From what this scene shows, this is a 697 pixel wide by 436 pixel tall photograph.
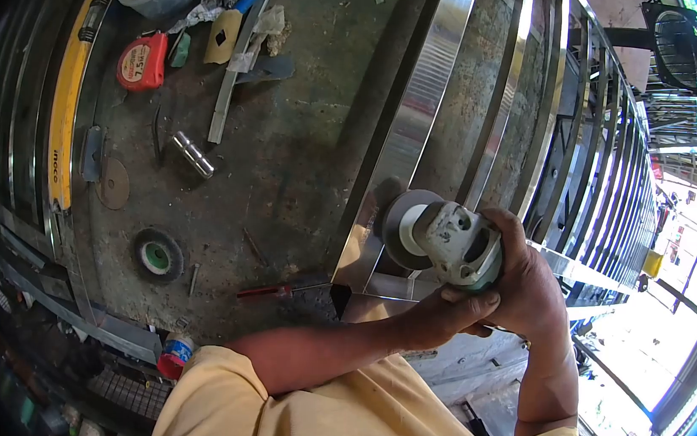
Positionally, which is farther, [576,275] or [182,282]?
[576,275]

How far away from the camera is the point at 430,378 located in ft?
5.75

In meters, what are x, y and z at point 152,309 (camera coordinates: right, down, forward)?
(-0.366, 0.172, 0.363)

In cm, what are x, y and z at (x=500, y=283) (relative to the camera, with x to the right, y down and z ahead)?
(14.9, 6.6, 22.1)

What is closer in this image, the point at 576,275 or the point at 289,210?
the point at 289,210

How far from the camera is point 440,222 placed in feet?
0.78

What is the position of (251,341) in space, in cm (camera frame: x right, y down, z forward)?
(-11.4, 14.5, 26.8)

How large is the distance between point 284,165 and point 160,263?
263 millimetres

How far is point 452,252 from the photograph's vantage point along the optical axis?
0.23m

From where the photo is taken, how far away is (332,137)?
35.3cm

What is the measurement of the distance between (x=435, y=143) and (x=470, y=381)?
8.703 feet

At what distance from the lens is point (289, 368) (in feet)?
0.82

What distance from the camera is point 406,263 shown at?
0.30m

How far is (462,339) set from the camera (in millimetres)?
1766

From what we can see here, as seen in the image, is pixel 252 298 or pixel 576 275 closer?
pixel 252 298

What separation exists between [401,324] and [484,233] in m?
0.13

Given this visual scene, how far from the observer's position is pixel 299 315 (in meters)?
0.43

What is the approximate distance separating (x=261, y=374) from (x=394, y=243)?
0.21 meters

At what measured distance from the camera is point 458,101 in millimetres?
369

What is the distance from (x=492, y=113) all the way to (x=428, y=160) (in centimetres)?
12.9

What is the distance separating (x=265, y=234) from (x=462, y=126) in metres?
0.36
